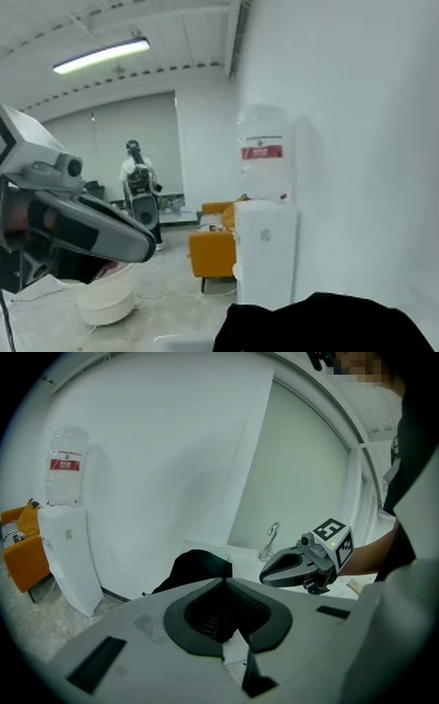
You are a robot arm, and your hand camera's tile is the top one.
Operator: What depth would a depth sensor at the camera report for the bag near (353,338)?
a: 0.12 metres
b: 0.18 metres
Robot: b: 0.18 metres
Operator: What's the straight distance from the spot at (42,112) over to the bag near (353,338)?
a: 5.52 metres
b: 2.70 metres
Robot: a: 5.52 metres
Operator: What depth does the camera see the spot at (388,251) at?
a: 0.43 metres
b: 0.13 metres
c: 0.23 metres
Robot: a: 0.43 metres
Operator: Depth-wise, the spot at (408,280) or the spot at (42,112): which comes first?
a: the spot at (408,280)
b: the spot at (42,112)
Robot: a: the spot at (408,280)
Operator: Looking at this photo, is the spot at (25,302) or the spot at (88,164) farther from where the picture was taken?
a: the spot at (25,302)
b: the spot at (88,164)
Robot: b: the spot at (88,164)
